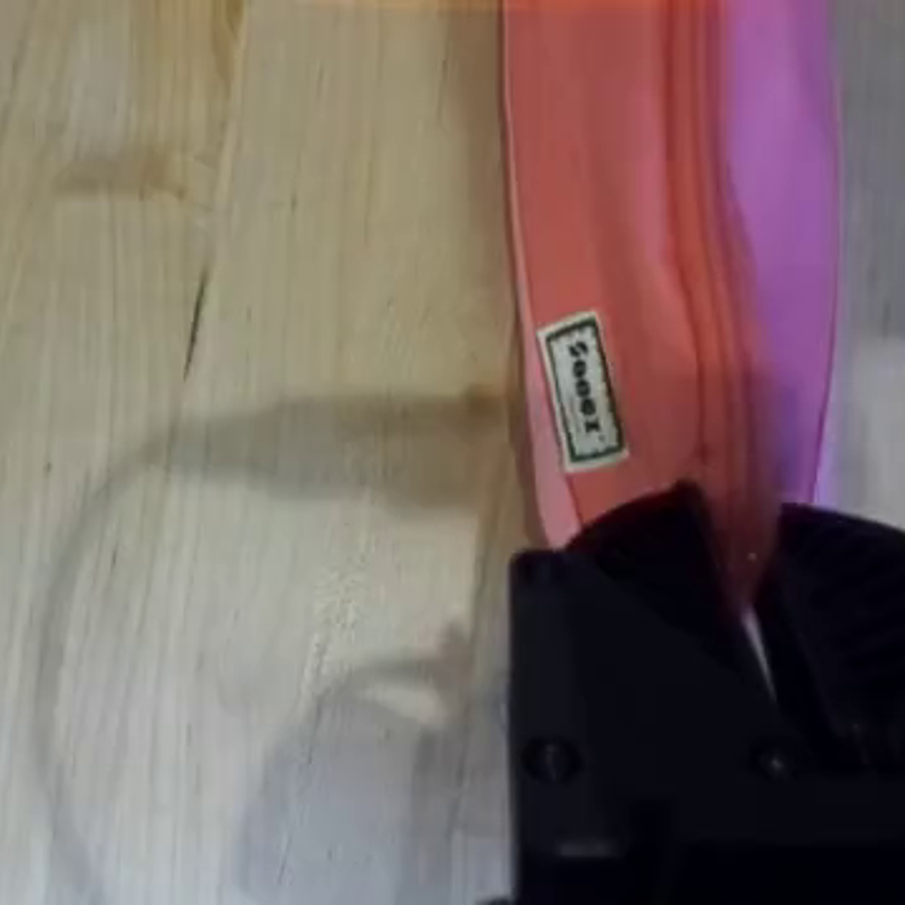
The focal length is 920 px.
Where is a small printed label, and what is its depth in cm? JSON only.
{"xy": [574, 338], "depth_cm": 21.7}
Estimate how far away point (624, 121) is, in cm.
19.6
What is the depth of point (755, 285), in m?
0.186
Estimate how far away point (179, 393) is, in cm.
25.9
